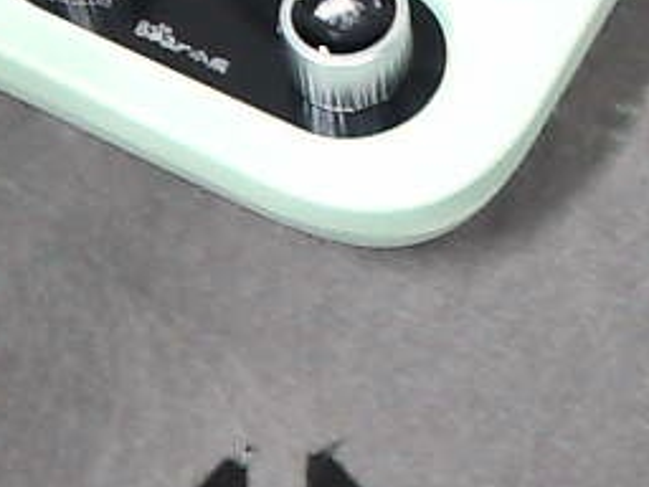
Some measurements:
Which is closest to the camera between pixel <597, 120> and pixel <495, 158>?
pixel <495, 158>

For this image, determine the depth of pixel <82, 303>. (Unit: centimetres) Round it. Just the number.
34

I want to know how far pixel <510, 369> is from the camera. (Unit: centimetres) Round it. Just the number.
32

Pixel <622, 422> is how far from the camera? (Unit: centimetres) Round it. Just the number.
31

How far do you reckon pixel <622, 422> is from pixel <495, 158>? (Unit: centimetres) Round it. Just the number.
8

